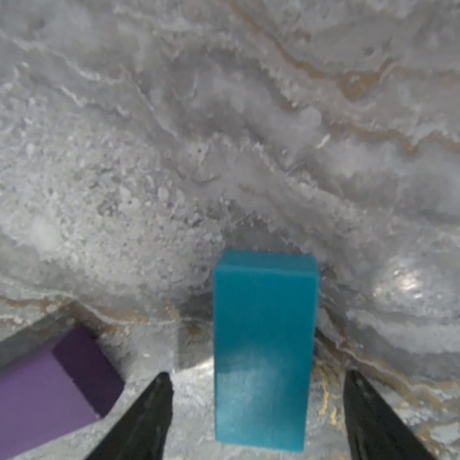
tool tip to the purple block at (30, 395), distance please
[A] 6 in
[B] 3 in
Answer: B
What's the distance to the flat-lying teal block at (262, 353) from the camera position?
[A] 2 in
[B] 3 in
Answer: B
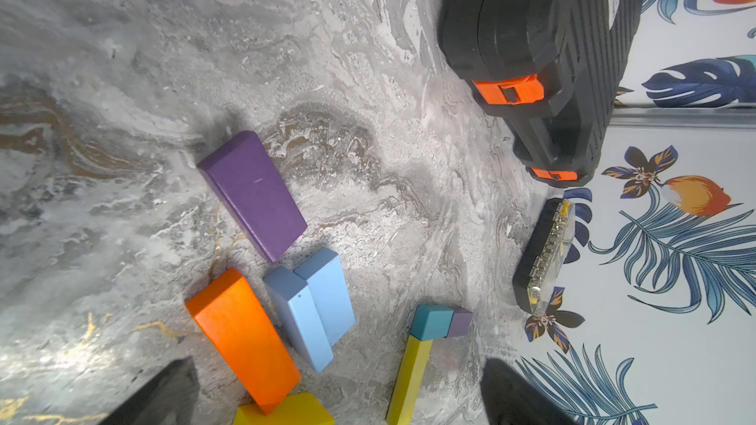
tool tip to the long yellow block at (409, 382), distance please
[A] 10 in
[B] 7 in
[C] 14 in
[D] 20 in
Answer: A
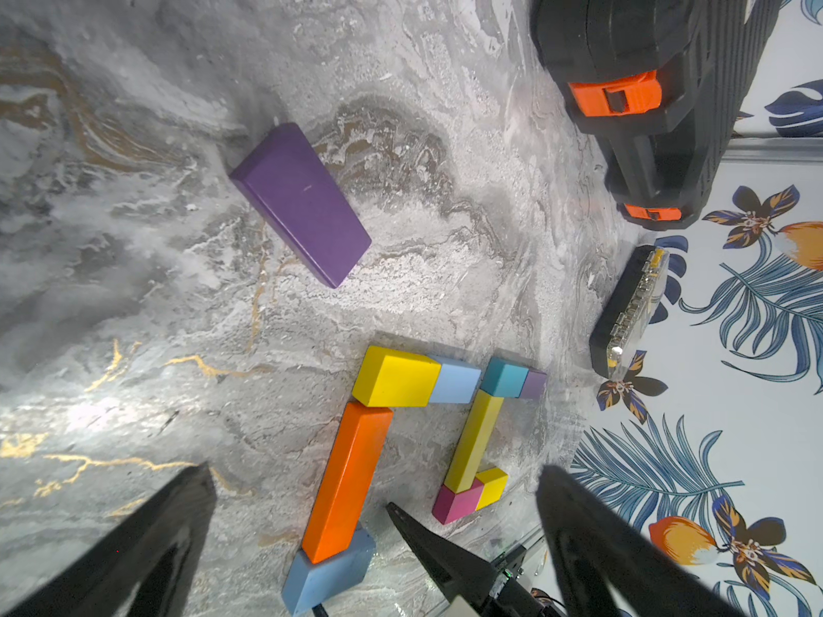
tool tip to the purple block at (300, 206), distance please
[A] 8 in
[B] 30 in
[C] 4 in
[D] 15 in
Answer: C
